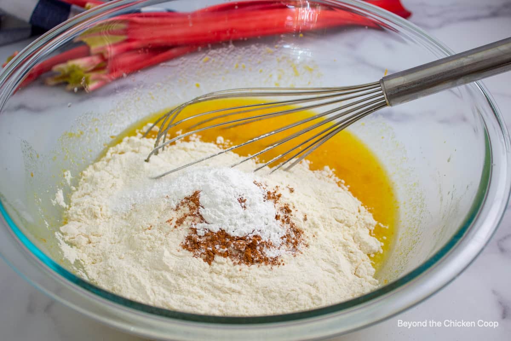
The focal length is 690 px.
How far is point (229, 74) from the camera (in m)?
0.427
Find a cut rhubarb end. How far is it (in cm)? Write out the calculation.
Pixel: (80, 64)
Opposite edges: (51, 69), (104, 59)
Size in pixels = sqrt((104 - 51)^2 + (69 - 59)^2) = 54 px
True size: about 3.0 cm
Depth = focal length * true size / size in pixels = 690 * 3.0 / 54 = 38.3 cm
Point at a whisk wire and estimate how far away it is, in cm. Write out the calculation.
Pixel: (320, 98)
Opposite edges: (146, 133), (385, 104)
Size in pixels = sqrt((385 - 146)^2 + (133 - 104)^2) = 241 px
True size: about 13.1 cm
Depth = focal length * true size / size in pixels = 690 * 13.1 / 241 = 37.5 cm
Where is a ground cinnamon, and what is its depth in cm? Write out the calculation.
Pixel: (237, 244)
Opposite edges: (174, 226), (302, 237)
Size in pixels = sqrt((302 - 174)^2 + (237 - 226)^2) = 128 px
True size: about 6.2 cm
Depth = focal length * true size / size in pixels = 690 * 6.2 / 128 = 33.4 cm
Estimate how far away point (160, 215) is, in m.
0.342
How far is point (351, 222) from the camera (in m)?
0.347
